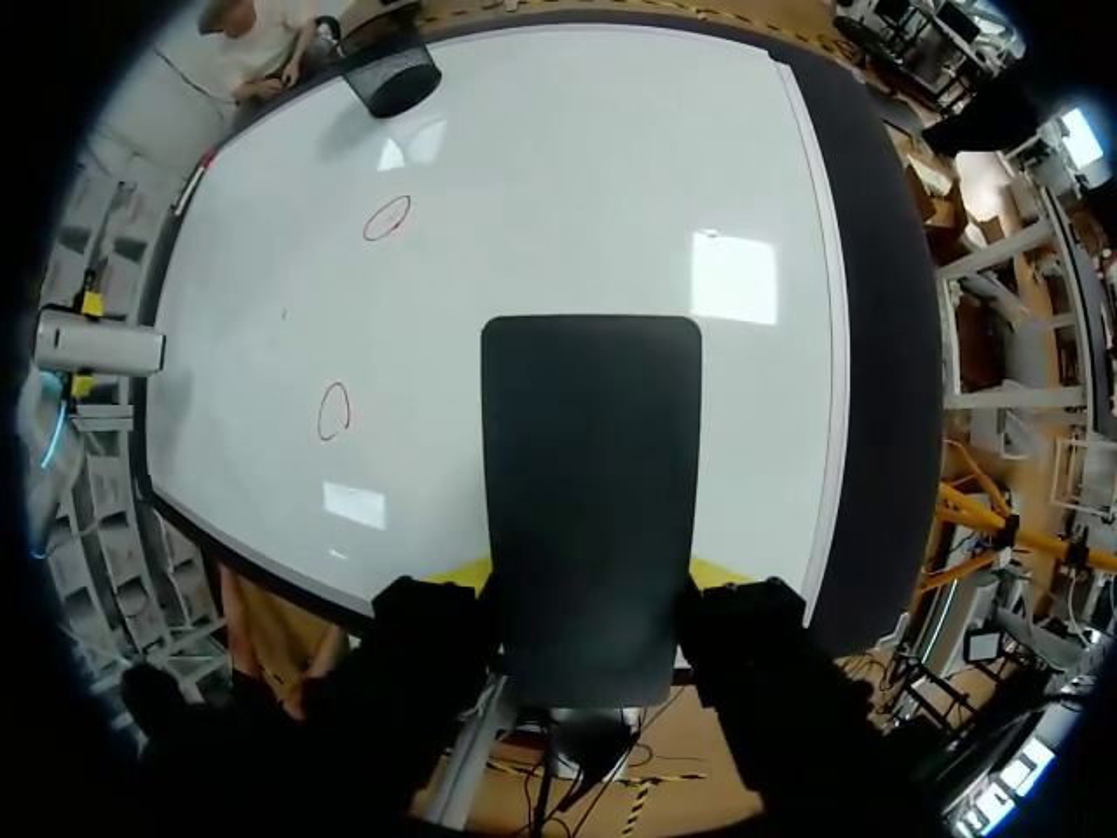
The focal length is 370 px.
A grasp on the dark eraser requires a jaw opening of about 49 mm.
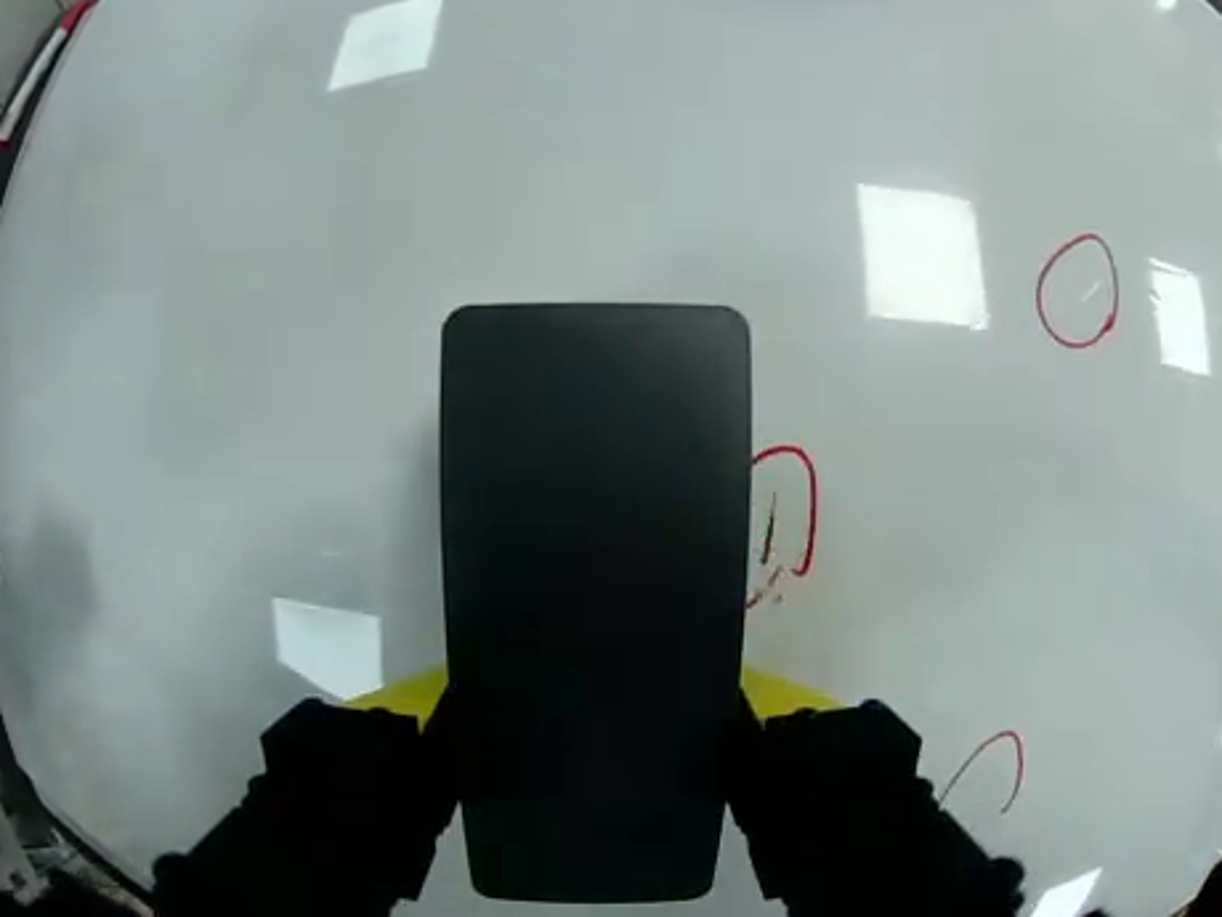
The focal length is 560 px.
A grasp on the eraser requires a jaw opening of about 48 mm.
